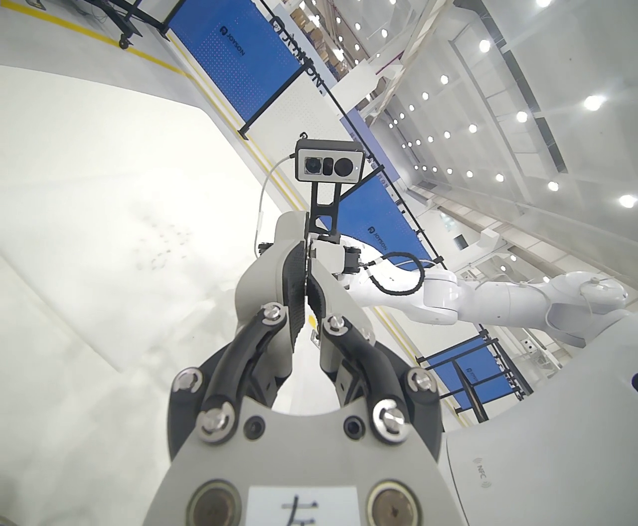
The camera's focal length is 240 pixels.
Does point (375, 159) appear deeper in the image than point (434, 233)? Nope.
Estimate the camera's range to point (451, 222). Measure in metres. Leave out the unit. 6.51
1 metre: is point (177, 96) farther than that from the camera? Yep.
Is it point (81, 54) or point (77, 134) that's closer to the camera? point (77, 134)
I'm wondering how far point (375, 159) is from point (434, 233). Measure in metres. Leave out the unit. 4.58
How far apart are point (81, 54) and point (177, 96) in real space, point to point (metres)? Leave out the unit. 0.84
Roughly how far is point (77, 134) from point (451, 222) in the actual scene (metres)? Leave out the unit. 7.57
